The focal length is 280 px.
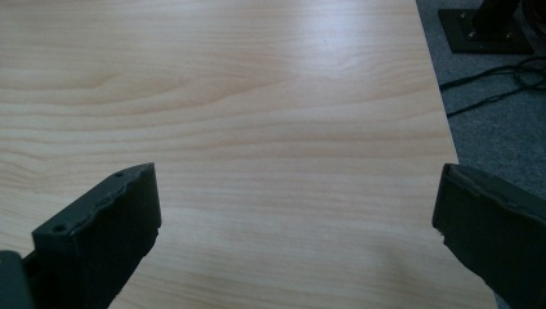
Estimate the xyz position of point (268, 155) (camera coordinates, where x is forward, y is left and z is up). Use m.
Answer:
(0.142, 0.002, 0.000)

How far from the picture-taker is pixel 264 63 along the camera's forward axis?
17.9 cm

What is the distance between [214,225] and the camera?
0.405ft

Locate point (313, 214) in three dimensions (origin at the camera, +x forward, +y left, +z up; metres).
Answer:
(0.124, -0.018, -0.027)

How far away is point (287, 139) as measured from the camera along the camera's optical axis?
14.6 cm

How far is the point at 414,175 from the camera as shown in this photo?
5.14 inches

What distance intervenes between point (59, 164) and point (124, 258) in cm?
10.9

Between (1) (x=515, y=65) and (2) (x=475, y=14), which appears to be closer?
(1) (x=515, y=65)

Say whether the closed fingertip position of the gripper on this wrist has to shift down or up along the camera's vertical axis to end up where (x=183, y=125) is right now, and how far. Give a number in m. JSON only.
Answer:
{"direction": "up", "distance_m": 0.023}

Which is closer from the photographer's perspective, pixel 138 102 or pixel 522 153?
pixel 138 102

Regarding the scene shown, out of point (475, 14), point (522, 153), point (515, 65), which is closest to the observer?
point (522, 153)

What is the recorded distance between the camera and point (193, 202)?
0.130 meters

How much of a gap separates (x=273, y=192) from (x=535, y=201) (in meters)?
0.090

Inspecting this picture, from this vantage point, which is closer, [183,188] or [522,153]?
[183,188]

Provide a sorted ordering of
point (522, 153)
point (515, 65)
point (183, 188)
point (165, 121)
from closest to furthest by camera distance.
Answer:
point (183, 188)
point (165, 121)
point (522, 153)
point (515, 65)

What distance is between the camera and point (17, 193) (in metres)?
0.138

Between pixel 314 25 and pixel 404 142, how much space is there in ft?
0.359

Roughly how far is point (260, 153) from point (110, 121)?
9.1 centimetres

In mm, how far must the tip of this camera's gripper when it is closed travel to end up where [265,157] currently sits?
31

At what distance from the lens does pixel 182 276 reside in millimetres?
113

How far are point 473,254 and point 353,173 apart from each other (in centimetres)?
6.3

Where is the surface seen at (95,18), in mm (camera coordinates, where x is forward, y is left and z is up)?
(220, 140, 108)

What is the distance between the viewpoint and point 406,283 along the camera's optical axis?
0.350ft

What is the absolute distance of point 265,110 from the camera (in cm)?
15.8

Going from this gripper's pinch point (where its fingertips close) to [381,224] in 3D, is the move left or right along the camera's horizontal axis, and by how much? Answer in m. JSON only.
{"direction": "right", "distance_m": 0.038}

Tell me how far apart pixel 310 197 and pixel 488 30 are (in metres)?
1.541

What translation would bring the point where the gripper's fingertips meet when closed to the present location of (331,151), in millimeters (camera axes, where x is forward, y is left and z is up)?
(28, -21, 8)
